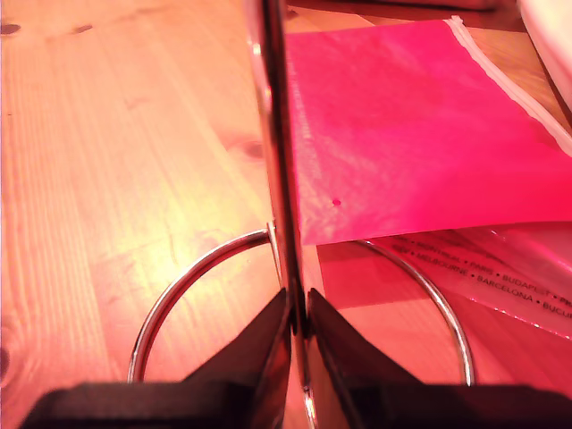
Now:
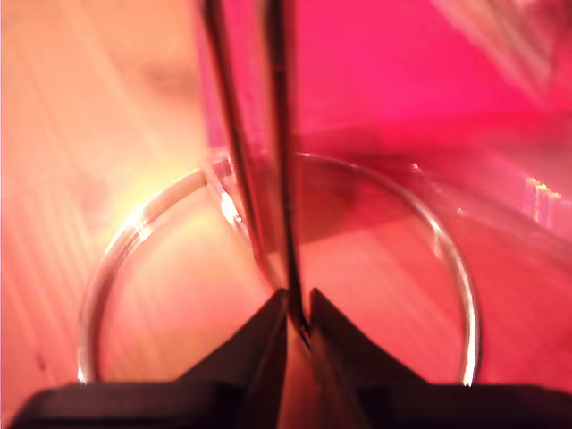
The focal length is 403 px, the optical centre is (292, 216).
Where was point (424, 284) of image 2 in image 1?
[497, 351]
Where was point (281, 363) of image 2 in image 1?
on the gripper
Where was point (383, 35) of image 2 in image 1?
[451, 130]
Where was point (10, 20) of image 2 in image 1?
[134, 101]
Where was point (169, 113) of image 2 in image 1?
[266, 186]
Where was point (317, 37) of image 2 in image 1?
[393, 129]
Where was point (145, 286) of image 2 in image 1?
hidden
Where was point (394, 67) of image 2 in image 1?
[462, 157]
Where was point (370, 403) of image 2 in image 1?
on the gripper
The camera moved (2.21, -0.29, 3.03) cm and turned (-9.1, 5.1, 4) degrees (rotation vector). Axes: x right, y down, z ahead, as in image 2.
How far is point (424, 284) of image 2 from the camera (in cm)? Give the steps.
In image 1: (497, 351)
Lens distortion: small
With the camera's turn undone = (497, 351) rotated by (9.1, -5.1, -4) degrees = (453, 267)
Parallax in x = 453 − 424 = 29 px
Pixels from centre = 453 − 292 = 161 px
Depth = (focal length × move right − pixels from centre × move ahead) / parallax = (403 × 2.21 − 161 × 3.03) / 29 = (890.63 − 487.83) / 29 = 402.8 / 29 = 13.9 cm
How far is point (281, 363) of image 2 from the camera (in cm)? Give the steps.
In image 1: it moves with the camera, so can't triangulate
Depth by eye ≈ 11.1 cm
